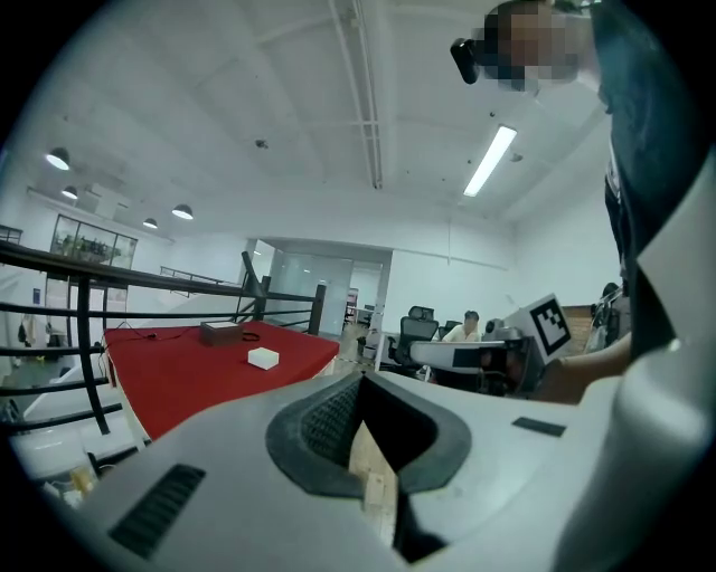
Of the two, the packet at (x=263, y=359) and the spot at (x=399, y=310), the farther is the spot at (x=399, y=310).
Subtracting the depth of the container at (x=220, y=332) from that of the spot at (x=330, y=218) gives nine feet.
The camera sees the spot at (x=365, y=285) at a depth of twenty-three feet.
